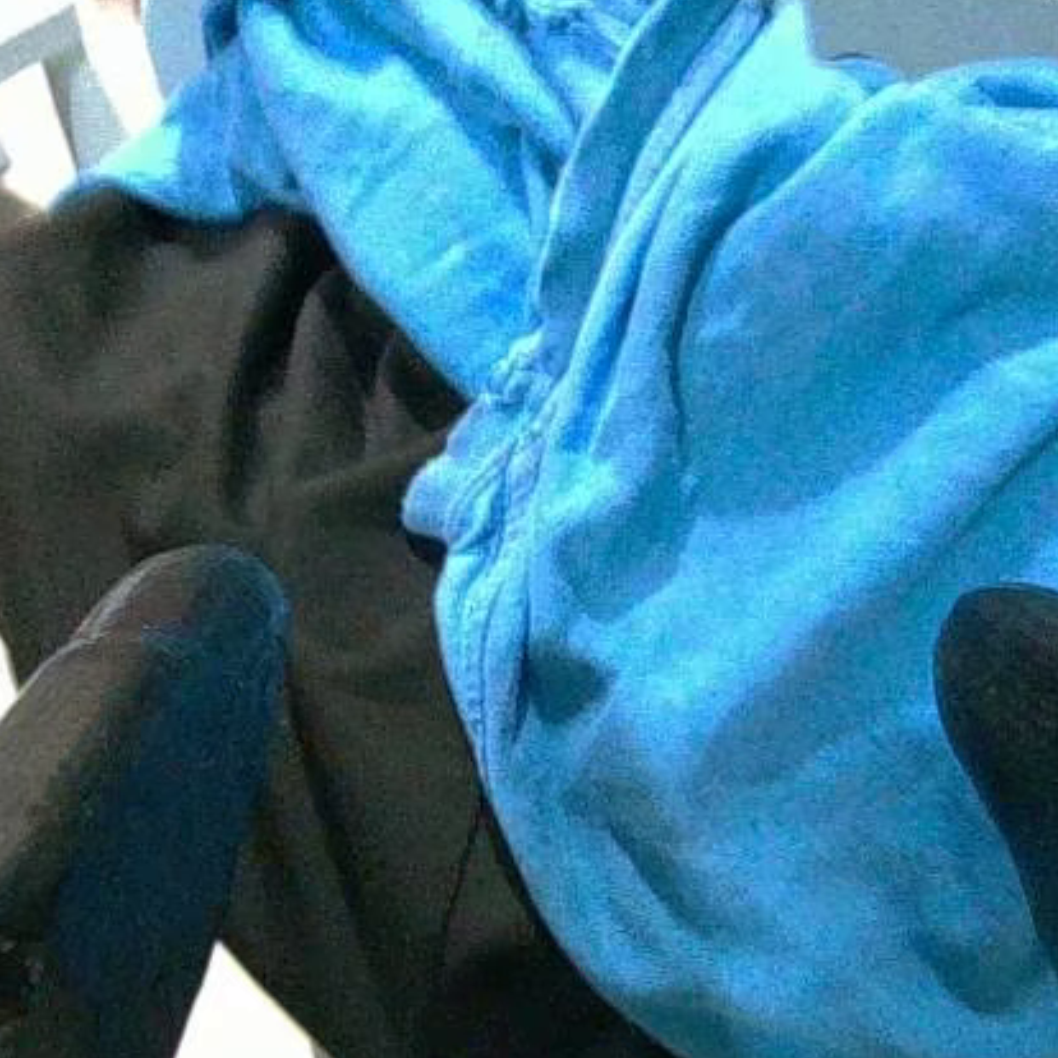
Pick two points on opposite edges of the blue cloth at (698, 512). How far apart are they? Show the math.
Real size: about 13.7 cm
Edge pixels: (516, 853), (932, 78)
Apparent size = sqrt((932 - 516)^2 + (853 - 78)^2) = 880 px
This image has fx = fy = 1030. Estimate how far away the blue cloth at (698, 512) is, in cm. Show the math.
Distance = focal length * real size / apparent size = 1030 * 13.7 / 880 = 16.0 cm
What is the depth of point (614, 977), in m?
0.163
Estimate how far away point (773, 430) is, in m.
0.157
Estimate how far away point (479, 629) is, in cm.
18.1
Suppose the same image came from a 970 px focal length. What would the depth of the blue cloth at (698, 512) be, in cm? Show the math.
Distance = focal length * real size / apparent size = 970 * 13.7 / 880 = 15.1 cm
